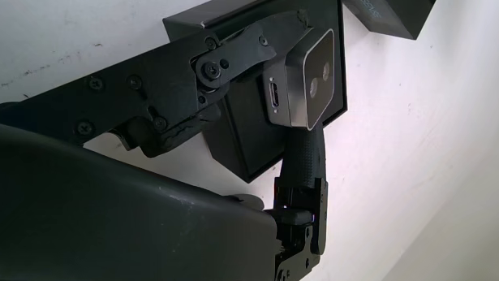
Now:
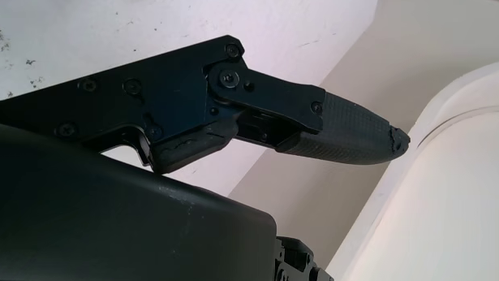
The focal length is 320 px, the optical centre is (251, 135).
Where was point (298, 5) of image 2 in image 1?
[418, 147]
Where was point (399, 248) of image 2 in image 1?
out of view
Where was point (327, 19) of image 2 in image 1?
[446, 156]
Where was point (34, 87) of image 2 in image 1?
out of view
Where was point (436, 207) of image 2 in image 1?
out of view
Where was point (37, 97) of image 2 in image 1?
on the gripper
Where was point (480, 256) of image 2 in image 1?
out of view
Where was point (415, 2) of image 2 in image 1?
out of view
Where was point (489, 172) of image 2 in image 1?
out of view
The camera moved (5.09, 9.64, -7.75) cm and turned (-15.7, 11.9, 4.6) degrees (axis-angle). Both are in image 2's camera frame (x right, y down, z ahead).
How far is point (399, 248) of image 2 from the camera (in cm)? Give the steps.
Same point in image 1: out of view, so can't triangulate
Estimated depth ≈ 72.5 cm
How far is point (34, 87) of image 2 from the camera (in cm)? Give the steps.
Same point in image 1: out of view, so can't triangulate
Estimated depth ≈ 25.8 cm
